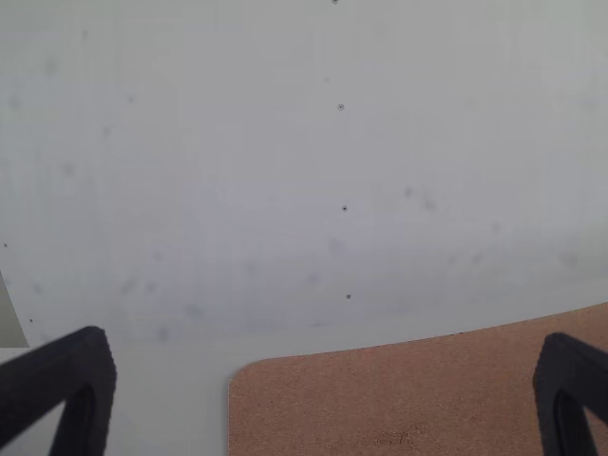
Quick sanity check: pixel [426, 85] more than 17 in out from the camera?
yes
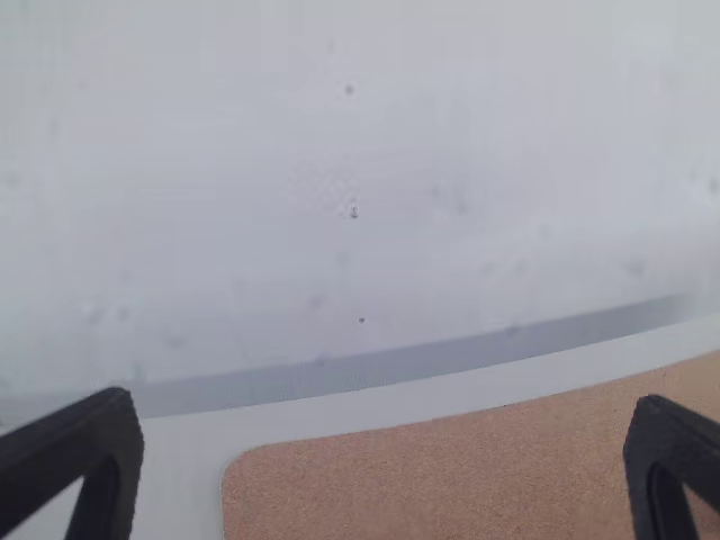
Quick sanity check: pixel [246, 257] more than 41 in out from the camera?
no
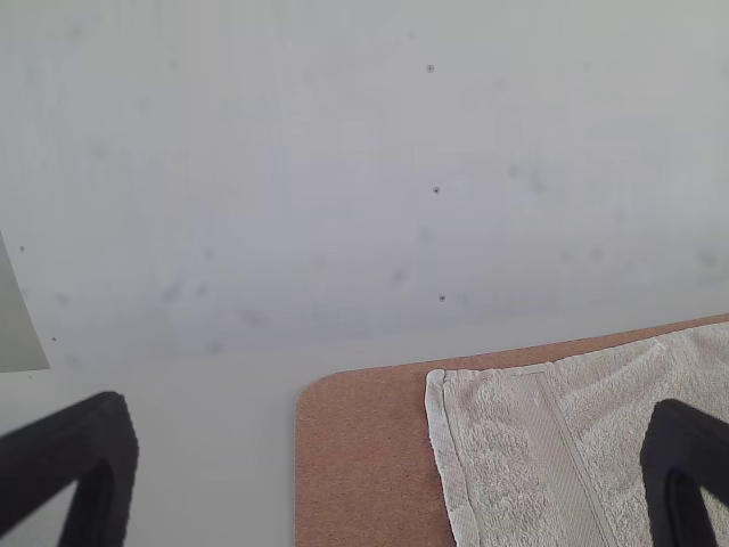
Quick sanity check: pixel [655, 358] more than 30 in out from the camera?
no
